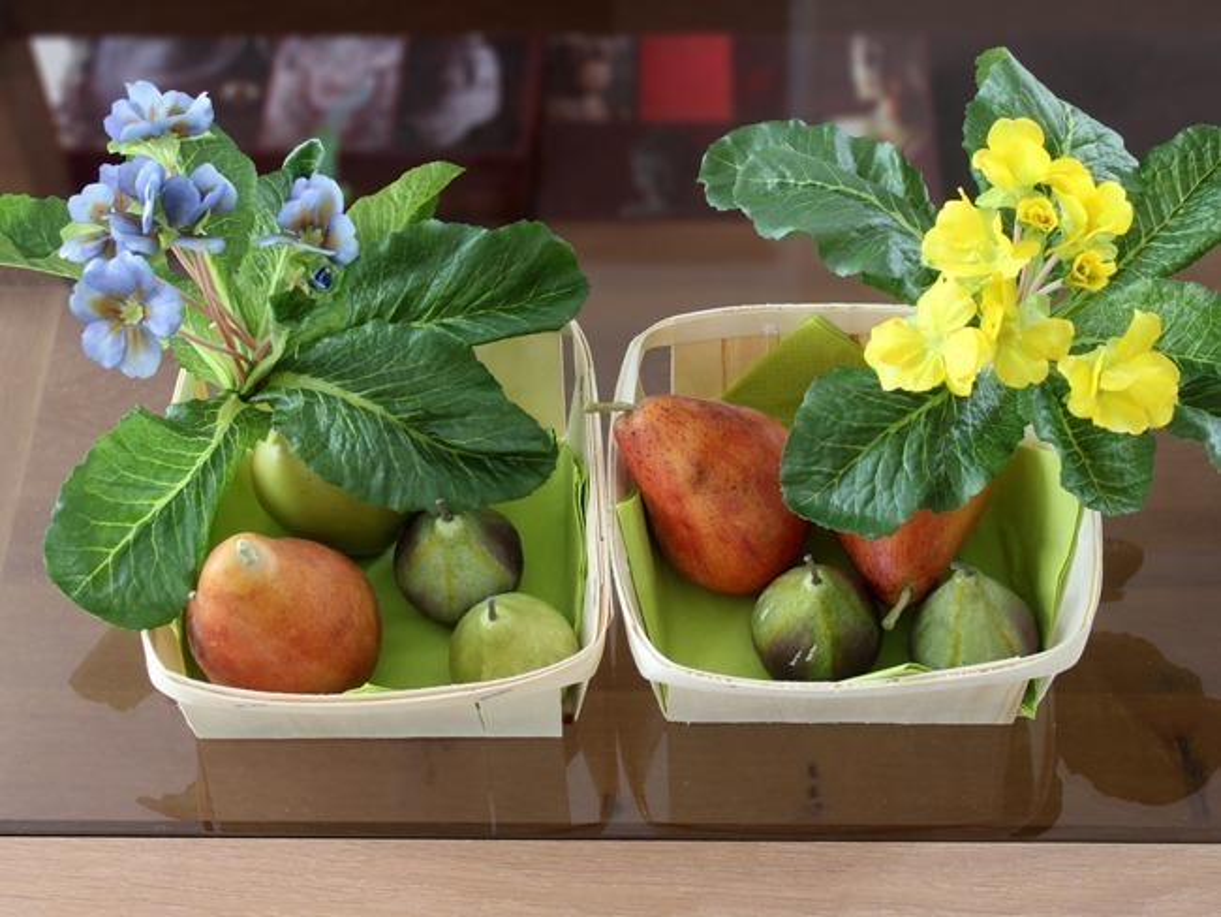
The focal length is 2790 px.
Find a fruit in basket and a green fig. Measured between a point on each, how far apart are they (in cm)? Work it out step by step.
Fruit in basket: at (712, 489), depth: about 105.9 cm
Green fig: at (972, 622), depth: about 103.1 cm
Difference in the image plane: about 10.7 cm
Depth difference = 105.9 - 103.1 = 2.8 cm
Distance = sqrt(difference in the image plane^2 + depth difference^2) = sqrt(10.7^2 + 2.8^2) = 11.1 cm
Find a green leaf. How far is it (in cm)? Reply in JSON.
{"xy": [406, 419], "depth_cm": 103.8}
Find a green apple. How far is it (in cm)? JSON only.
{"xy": [318, 502], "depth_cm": 107.4}
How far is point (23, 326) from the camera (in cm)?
123.0
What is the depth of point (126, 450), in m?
1.03
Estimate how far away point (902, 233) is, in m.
1.05
